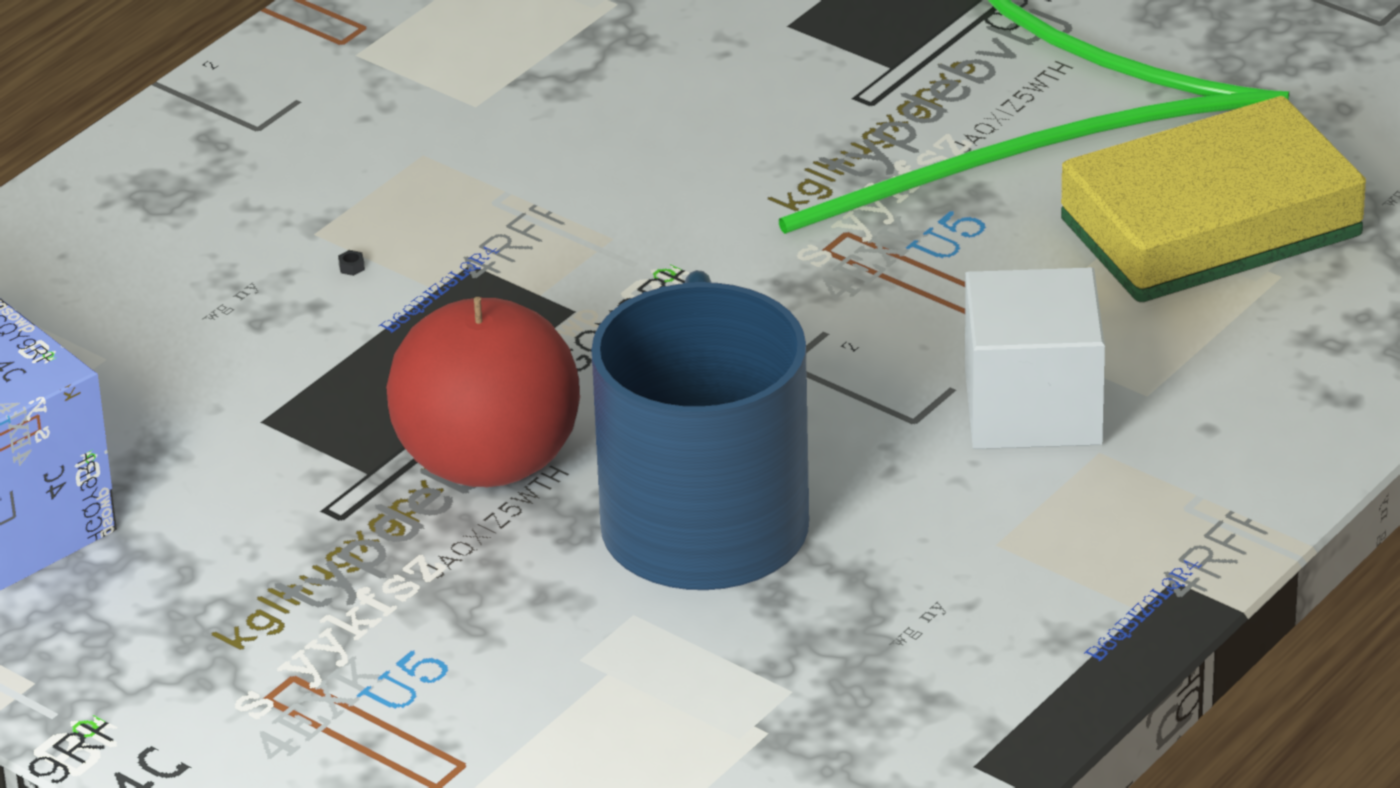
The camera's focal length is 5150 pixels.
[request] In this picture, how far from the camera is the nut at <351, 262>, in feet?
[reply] 6.6 feet
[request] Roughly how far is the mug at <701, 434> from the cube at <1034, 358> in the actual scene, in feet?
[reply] 0.5 feet
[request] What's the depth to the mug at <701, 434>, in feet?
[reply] 5.9 feet
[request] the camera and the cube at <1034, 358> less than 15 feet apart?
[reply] yes
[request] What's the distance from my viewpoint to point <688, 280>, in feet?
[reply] 6.2 feet
